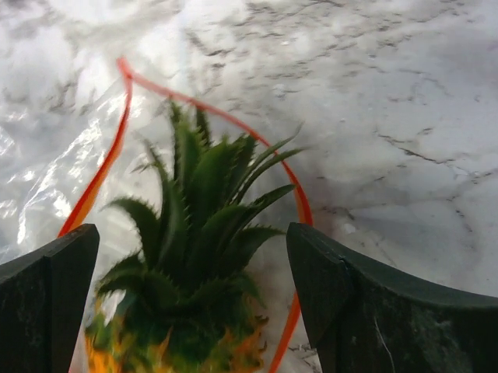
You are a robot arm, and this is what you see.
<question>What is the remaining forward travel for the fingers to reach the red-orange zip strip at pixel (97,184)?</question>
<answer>10.4 cm</answer>
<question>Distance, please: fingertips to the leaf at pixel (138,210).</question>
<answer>2.8 cm</answer>
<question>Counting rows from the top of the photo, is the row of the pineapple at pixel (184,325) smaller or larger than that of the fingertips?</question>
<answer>larger</answer>
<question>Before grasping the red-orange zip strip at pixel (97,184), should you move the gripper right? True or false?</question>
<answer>false</answer>
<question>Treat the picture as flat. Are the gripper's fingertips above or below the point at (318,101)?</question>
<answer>below</answer>
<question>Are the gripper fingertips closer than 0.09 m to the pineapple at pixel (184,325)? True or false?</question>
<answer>true</answer>
